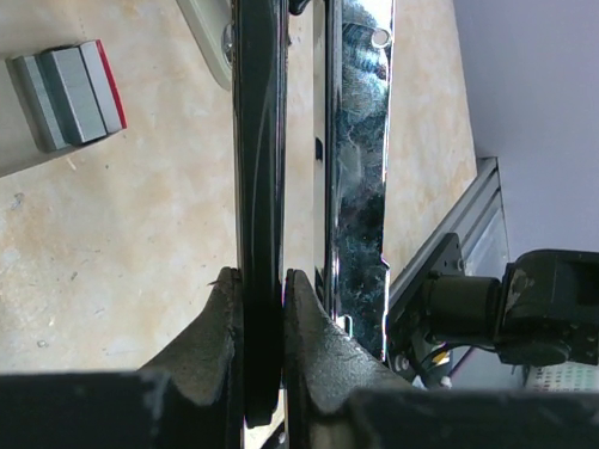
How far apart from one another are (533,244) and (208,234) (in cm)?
62.6

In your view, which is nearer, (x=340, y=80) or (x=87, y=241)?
(x=340, y=80)

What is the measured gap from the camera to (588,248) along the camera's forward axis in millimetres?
725

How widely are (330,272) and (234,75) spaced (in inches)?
2.38

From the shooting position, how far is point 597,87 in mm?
633

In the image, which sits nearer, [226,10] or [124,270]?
[124,270]

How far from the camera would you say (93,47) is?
201mm

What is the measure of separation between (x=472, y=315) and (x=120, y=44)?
1.189 ft

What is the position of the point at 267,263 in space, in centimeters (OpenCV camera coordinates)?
(-0.7, 0.8, 11.0)

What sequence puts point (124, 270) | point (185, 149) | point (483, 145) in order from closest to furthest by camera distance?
point (124, 270)
point (185, 149)
point (483, 145)

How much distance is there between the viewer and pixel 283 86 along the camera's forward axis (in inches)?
3.88

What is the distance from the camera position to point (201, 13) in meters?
0.254

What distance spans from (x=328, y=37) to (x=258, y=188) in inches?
1.52

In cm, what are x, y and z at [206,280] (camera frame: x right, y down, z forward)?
(-4.9, 2.9, 26.7)

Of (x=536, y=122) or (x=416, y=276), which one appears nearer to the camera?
(x=416, y=276)

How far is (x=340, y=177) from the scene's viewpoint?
127mm

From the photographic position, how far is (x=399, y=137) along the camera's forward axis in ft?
1.549

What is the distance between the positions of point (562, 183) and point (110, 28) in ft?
2.133

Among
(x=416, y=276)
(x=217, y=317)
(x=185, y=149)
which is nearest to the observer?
(x=217, y=317)

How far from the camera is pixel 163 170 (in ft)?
0.797

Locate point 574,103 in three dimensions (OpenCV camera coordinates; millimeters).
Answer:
(338, -150, 653)

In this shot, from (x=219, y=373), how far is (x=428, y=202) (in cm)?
47.4

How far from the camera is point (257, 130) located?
100 millimetres
